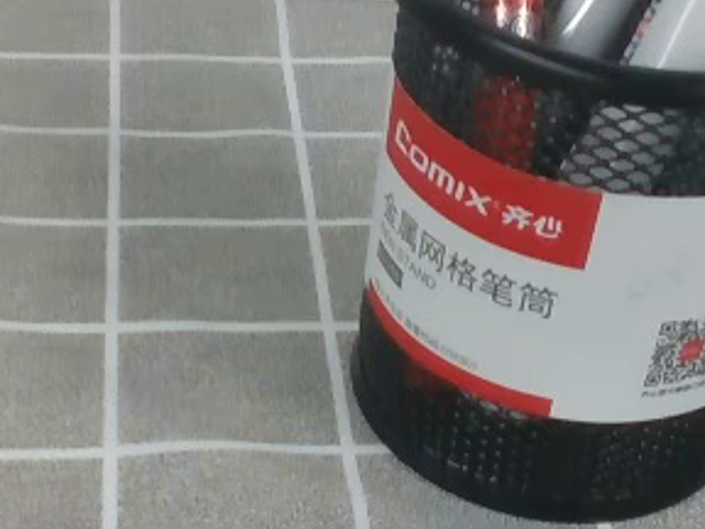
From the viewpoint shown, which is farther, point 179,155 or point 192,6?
point 192,6

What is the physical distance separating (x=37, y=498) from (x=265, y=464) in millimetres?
46

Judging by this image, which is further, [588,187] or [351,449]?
[351,449]

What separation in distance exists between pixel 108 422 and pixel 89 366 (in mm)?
18

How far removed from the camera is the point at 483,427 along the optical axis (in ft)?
0.923

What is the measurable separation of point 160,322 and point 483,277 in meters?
0.094

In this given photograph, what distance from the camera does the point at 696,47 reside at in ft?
0.867

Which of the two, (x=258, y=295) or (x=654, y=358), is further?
(x=258, y=295)

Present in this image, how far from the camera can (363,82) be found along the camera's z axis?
16.42 inches

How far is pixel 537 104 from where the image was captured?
0.777ft

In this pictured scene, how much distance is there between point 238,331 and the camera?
0.329m

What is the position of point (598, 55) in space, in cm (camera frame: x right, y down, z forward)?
(4.5, -3.8, 27.4)

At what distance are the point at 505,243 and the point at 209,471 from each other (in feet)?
0.263

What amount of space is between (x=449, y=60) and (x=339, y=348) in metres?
0.099

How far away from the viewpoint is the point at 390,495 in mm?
292

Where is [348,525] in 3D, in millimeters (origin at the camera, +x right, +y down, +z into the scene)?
(-1, 51, 285)

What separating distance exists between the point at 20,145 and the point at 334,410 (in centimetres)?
12.2

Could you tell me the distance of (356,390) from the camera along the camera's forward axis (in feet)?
1.033

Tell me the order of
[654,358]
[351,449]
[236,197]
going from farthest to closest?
[236,197], [351,449], [654,358]

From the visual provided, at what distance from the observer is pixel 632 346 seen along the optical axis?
264mm

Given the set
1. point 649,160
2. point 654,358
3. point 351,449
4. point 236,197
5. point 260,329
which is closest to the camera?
point 649,160

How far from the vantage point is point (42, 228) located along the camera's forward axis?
1.156 feet

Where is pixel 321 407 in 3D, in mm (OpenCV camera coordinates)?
(-6, 30, 312)
